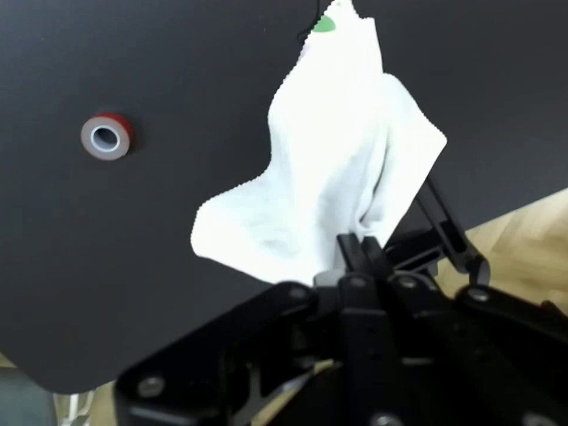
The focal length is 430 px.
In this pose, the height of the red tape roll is twenty-six millimetres.
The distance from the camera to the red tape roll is five hundred one millimetres.
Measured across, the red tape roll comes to fifty-six millimetres.
